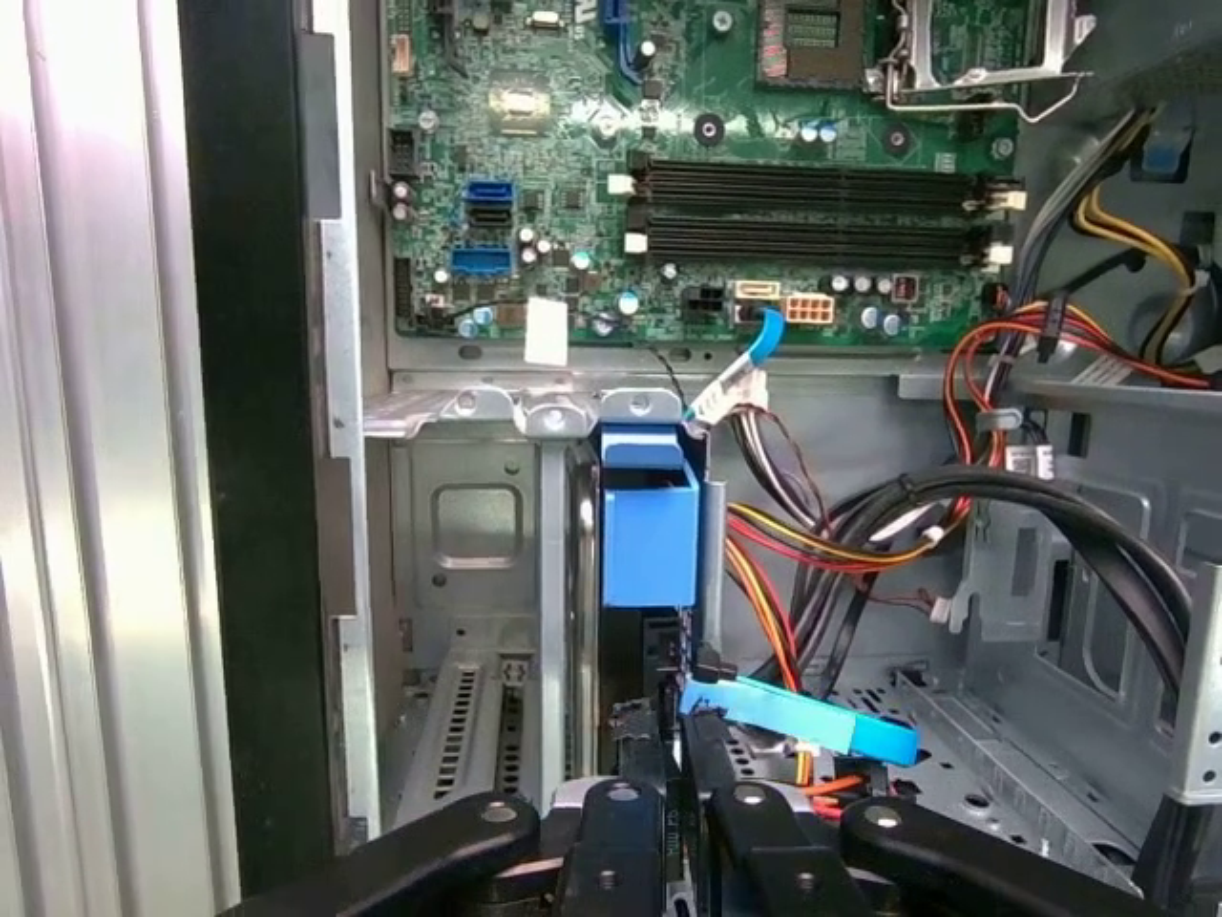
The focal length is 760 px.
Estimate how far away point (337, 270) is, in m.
0.145
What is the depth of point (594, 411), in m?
0.166
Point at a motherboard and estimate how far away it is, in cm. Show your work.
Pixel: (669, 167)
Edges: (388, 169), (1007, 175)
Size in the image = sqrt((1007 - 388)**2 + (175 - 169)**2) = 619 px
Actual size ~ 24.6 cm
Depth = focal length * actual size / size in the image = 760 * 24.6 / 619 = 30.2 cm
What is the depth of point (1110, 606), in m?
0.315
